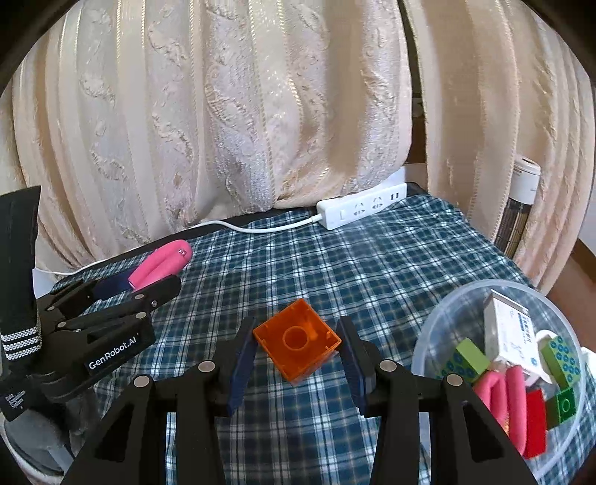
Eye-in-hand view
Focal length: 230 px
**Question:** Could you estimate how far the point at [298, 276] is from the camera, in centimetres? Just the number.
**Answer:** 30.6

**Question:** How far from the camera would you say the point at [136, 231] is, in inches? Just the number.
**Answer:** 17.9

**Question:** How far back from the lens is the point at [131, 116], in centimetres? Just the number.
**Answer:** 29.0

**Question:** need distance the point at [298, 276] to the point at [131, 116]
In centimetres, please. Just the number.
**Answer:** 44.6

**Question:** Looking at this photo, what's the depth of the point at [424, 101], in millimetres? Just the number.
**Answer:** 319

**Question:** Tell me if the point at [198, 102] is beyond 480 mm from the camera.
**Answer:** No.

